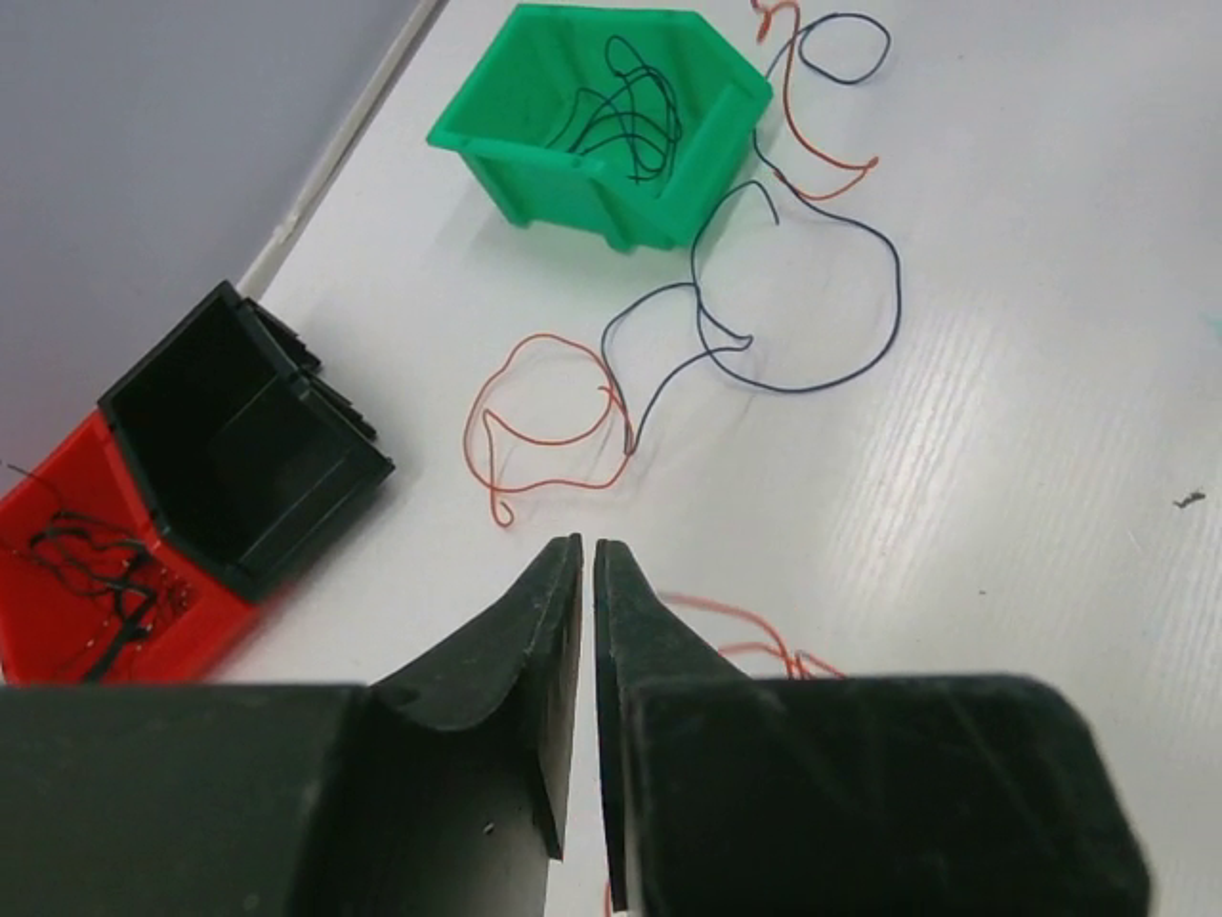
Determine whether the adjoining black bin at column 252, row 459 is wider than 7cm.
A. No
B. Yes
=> B
